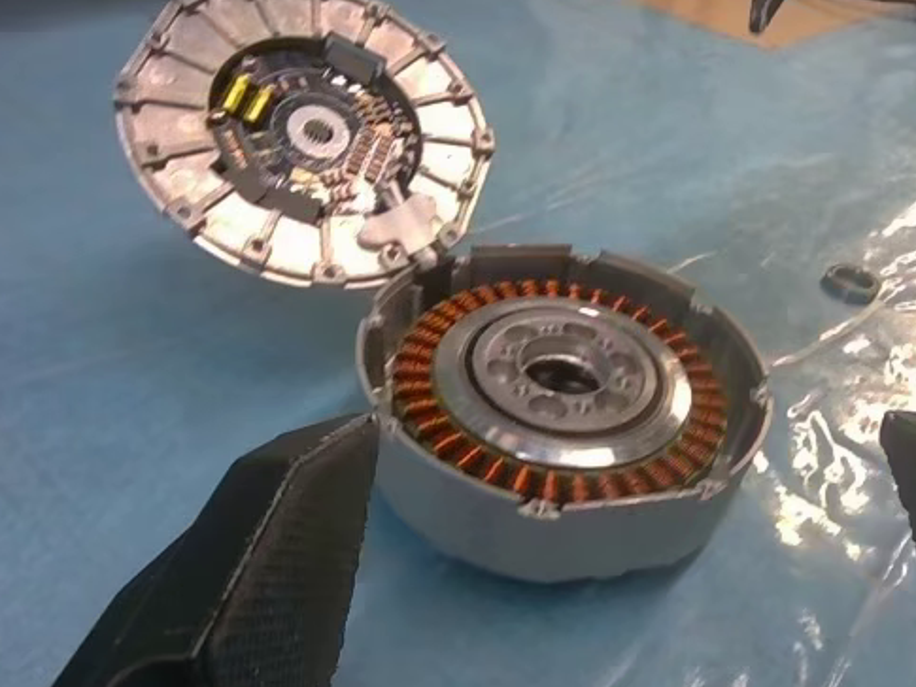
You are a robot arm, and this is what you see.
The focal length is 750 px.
the blue plastic sheet distance from lens	16.7 cm.
the lid located at (308, 133) camera distance	20.0 cm.
the lid located at (308, 133)_width	9.0 cm.
